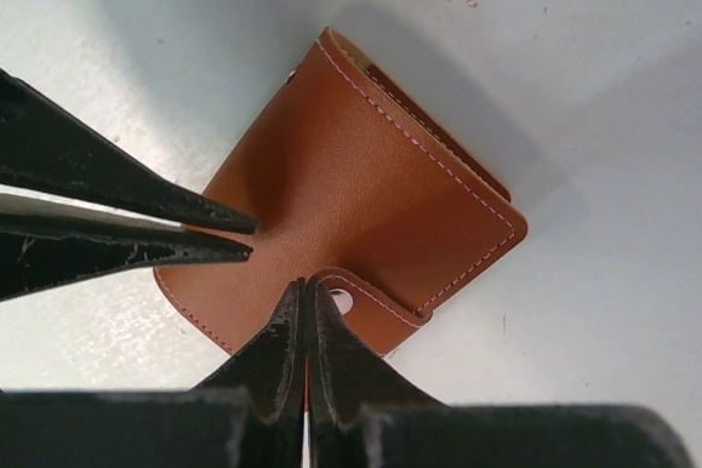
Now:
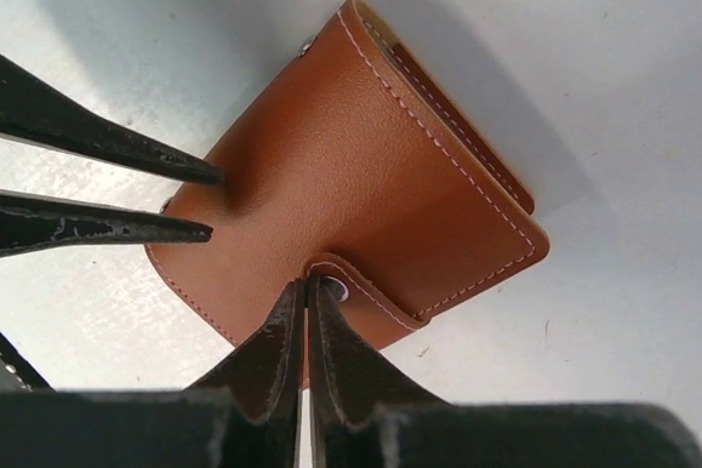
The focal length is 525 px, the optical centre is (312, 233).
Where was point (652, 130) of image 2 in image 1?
[582, 134]
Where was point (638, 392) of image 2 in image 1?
[589, 380]
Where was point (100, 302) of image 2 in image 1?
[78, 320]
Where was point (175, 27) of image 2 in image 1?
[162, 51]
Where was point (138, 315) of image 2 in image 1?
[117, 332]
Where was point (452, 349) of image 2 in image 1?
[420, 348]
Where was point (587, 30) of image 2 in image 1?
[521, 50]
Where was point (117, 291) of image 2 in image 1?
[96, 308]
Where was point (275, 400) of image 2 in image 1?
on the gripper
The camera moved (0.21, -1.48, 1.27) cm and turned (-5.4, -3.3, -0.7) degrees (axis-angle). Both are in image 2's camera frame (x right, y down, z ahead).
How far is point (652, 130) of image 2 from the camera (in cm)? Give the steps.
Match in image 1: (582, 134)
Lens distortion: small
Without the rotation = (582, 134) rotated by (5.4, 3.3, 0.7) degrees = (630, 81)
Parallax in y = 81 - 130 = -49 px
Pixels from centre = 81 - 233 = -152 px
Depth = (focal length * move down - pixels from centre * move ahead) / parallax = (525 * (-1.48) - (-152) * 1.27) / (-49) = (-777 - (-193.04)) / (-49) = -583.96 / (-49) = 11.9 cm
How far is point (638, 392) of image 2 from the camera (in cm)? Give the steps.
Match in image 1: (589, 380)
Lens distortion: small
Without the rotation = (589, 380) rotated by (5.4, 3.3, 0.7) degrees = (621, 335)
Parallax in y = 335 - 392 = -57 px
Pixels from centre = 335 - 233 = 102 px
Depth = (focal length * move down - pixels from centre * move ahead) / parallax = (525 * (-1.48) - 102 * 1.27) / (-57) = (-777 - 129.54) / (-57) = -906.54 / (-57) = 15.9 cm
